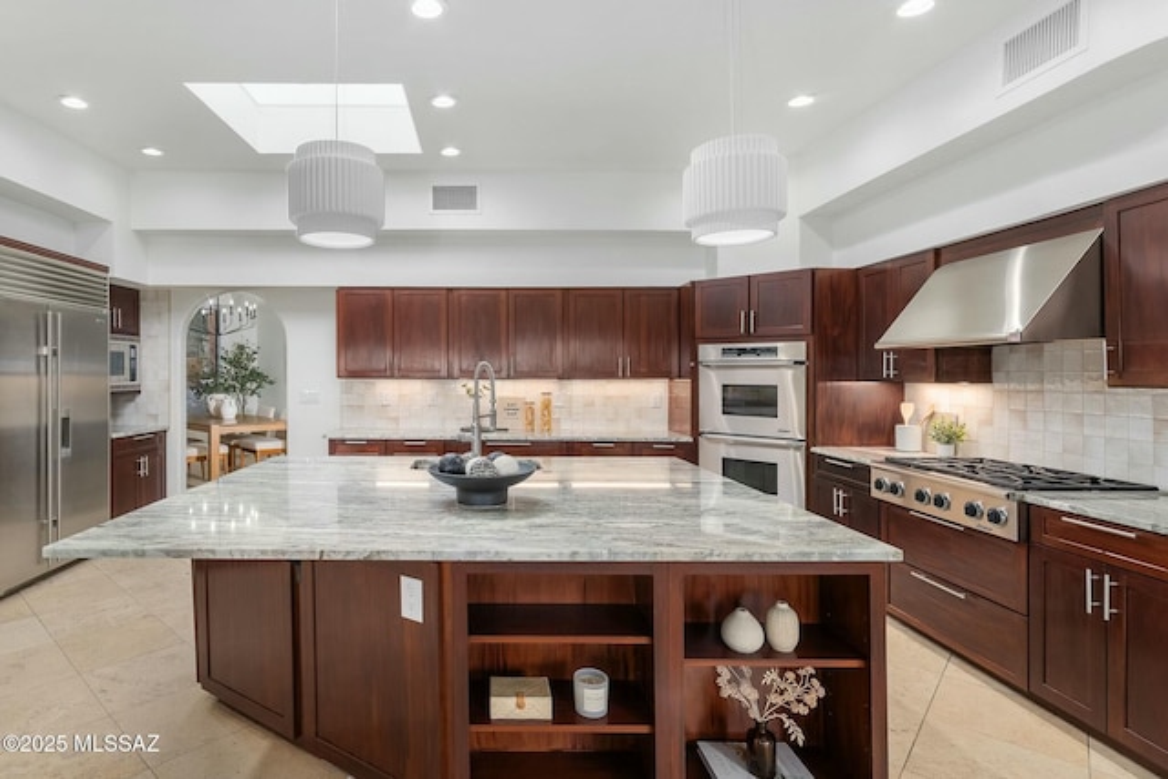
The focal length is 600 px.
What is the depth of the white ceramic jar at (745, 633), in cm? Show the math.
Endpoints: (741, 606), (742, 654)
True span ≈ 14.4 cm
Span in the image = √((742 − 741)² + (654 − 606)²) = 48 px
Depth = focal length × true span / span in the image = 600 × 14.4 / 48 = 180.0 cm
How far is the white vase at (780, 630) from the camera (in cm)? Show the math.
Endpoints: (782, 600), (782, 653)
True span ≈ 15.8 cm
Span in the image = 653 − 600 = 53 px
Depth = focal length × true span / span in the image = 600 × 15.8 / 53 = 178.9 cm
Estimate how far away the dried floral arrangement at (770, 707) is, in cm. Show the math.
Endpoints: (719, 694), (825, 694)
True span ≈ 33.0 cm
Span in the image = 825 − 719 = 106 px
Depth = focal length × true span / span in the image = 600 × 33.0 / 106 = 186.8 cm
